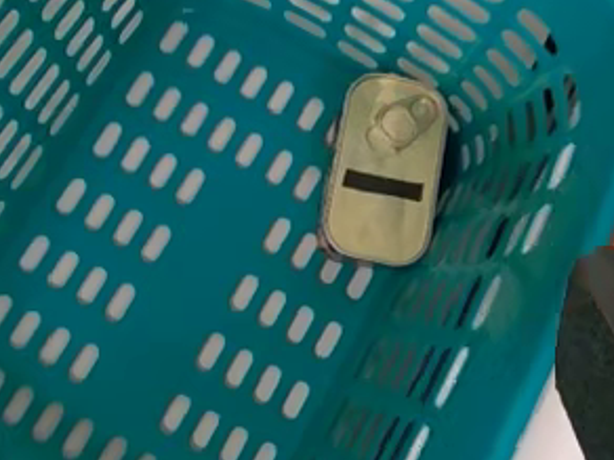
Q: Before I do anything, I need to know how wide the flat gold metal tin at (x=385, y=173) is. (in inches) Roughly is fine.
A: Looks like 2 inches.
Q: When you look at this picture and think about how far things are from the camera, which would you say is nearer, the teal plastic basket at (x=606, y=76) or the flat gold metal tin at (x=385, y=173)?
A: The teal plastic basket sits closer.
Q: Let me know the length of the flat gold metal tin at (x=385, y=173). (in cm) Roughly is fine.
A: around 10 centimetres
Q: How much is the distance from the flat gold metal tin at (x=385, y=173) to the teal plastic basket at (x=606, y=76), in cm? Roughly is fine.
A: It comes to 14 centimetres.
